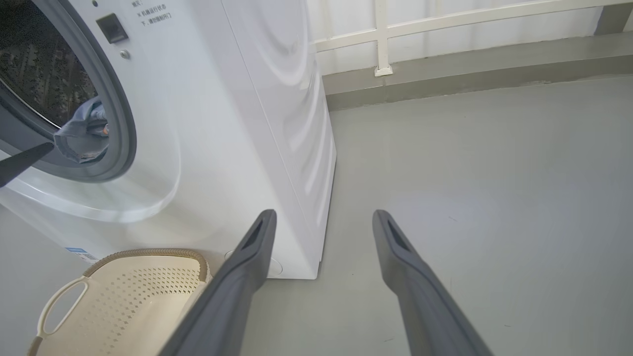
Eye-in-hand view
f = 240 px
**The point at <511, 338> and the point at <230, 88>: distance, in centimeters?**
approximately 46 centimeters

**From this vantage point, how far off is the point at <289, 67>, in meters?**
approximately 0.36 meters

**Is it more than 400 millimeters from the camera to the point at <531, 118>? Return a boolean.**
true

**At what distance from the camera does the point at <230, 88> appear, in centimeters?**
approximately 22 centimeters

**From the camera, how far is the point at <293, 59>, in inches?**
approximately 15 inches

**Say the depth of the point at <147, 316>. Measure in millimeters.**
approximately 483 millimeters

